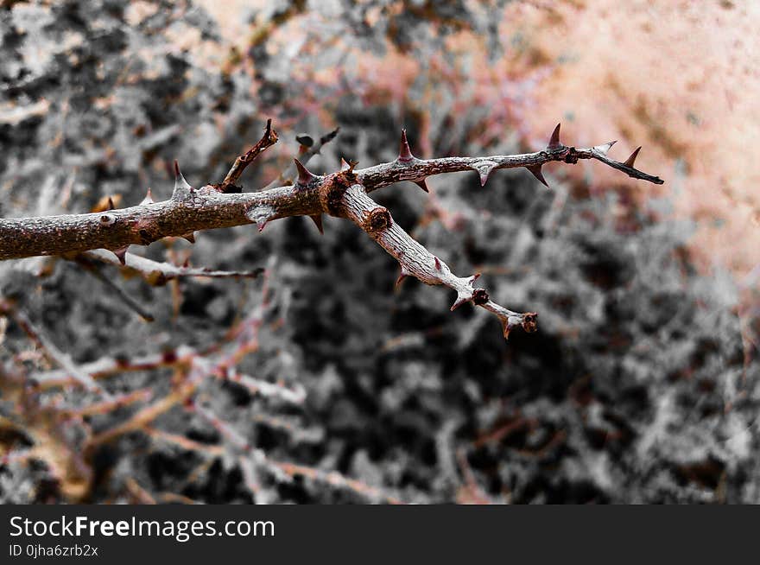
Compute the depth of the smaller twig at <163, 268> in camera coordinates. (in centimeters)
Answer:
30.6
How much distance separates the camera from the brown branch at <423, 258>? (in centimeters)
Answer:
22.3
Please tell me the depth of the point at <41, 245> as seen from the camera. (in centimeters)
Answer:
24.6
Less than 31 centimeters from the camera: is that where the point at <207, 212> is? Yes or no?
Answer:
yes
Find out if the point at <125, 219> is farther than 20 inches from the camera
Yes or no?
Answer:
no
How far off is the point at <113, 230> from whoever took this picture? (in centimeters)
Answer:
24.2
